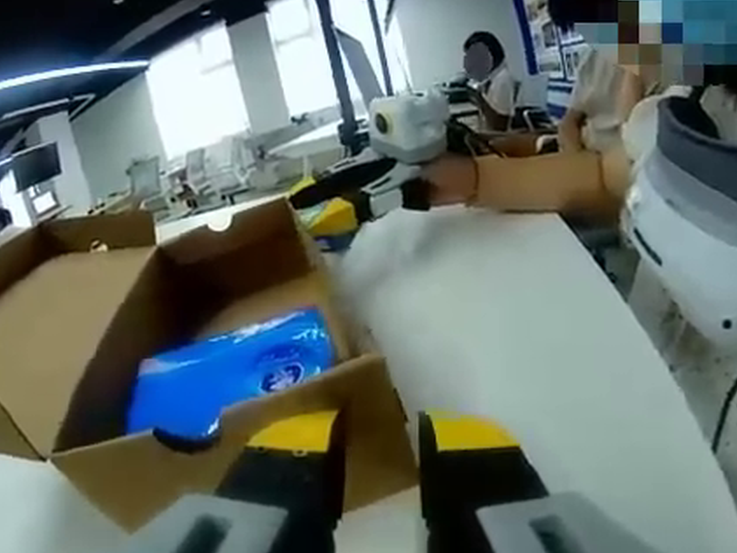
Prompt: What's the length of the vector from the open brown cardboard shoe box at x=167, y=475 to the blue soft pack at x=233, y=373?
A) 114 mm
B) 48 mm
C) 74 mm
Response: C

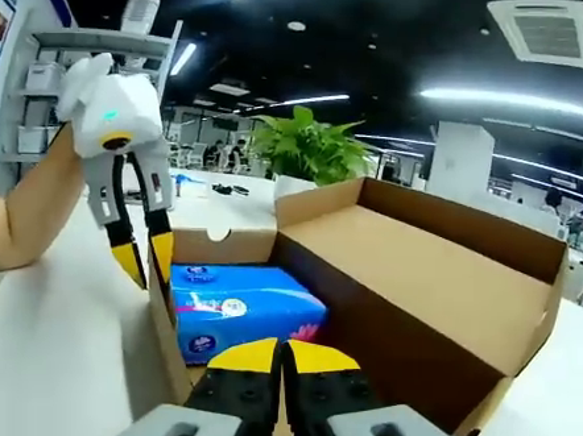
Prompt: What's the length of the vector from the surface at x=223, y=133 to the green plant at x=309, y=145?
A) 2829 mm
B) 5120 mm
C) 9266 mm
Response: B

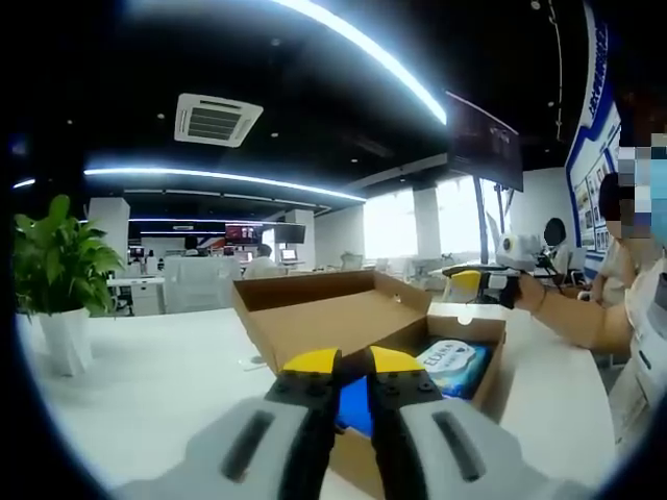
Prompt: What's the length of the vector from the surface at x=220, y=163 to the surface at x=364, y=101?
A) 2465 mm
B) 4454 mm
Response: A

